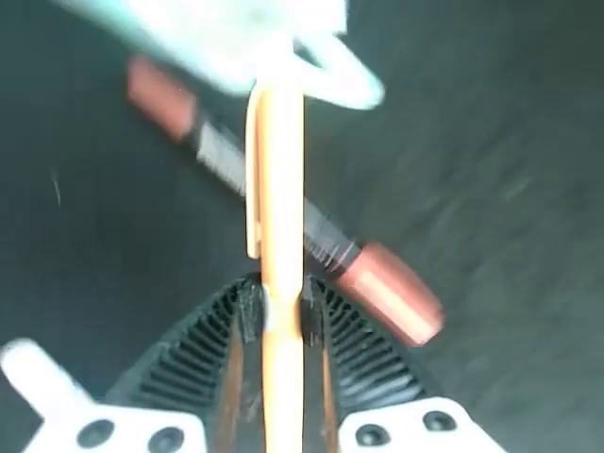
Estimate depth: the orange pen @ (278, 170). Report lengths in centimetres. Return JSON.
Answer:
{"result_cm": 11.9}
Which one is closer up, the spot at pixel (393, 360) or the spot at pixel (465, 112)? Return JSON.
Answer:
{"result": "spot at pixel (393, 360)"}
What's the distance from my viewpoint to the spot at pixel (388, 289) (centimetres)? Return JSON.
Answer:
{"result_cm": 19.6}
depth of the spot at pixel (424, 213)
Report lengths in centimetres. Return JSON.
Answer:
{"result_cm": 21.3}
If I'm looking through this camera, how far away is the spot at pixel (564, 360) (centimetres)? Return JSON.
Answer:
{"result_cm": 21.8}
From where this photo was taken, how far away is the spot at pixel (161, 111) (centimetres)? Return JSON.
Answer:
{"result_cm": 19.6}
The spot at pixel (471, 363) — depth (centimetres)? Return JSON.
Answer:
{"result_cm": 21.0}
